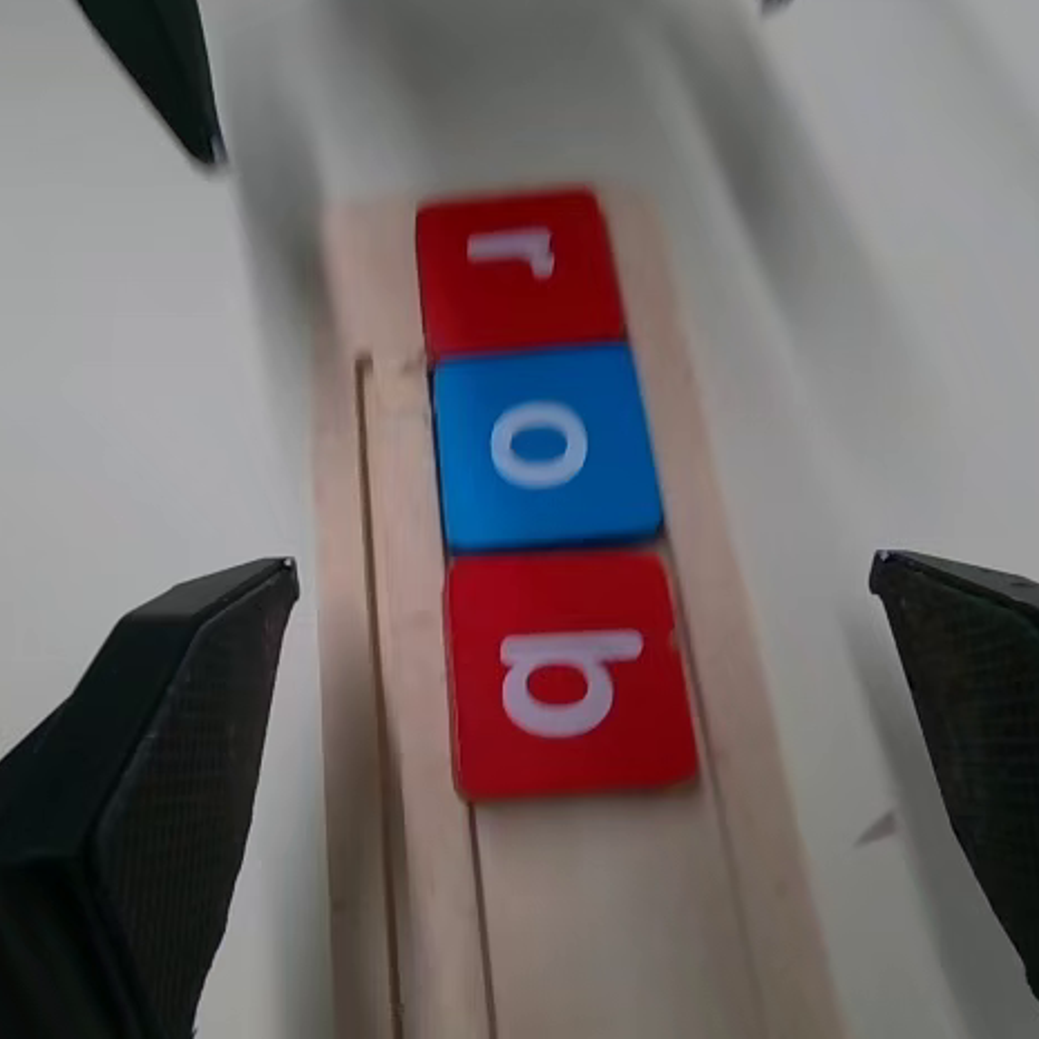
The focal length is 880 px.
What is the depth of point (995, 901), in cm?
7.9
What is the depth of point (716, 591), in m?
0.114
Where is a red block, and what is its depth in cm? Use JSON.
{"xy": [568, 680], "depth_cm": 10.4}
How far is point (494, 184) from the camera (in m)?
0.147
